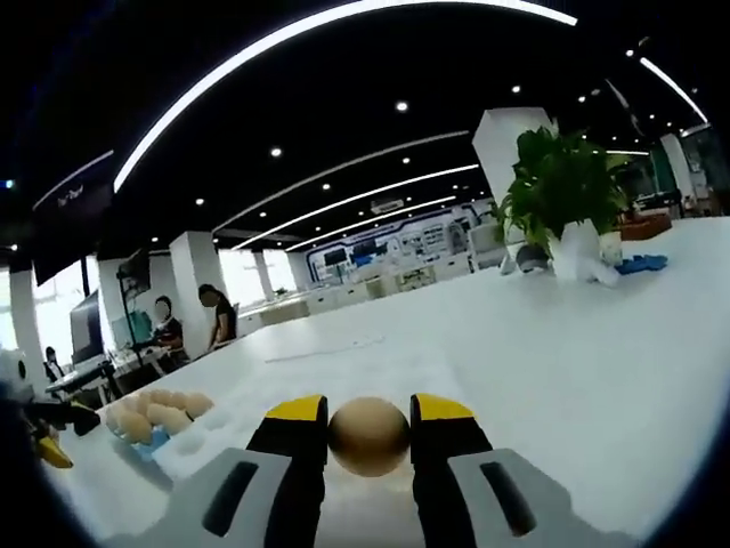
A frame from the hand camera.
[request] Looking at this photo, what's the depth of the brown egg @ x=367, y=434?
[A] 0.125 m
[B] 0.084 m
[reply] B
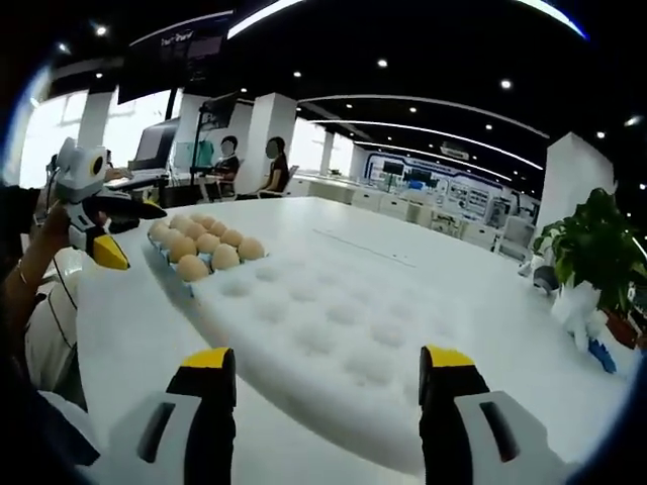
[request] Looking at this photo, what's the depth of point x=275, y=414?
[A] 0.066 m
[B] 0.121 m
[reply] B
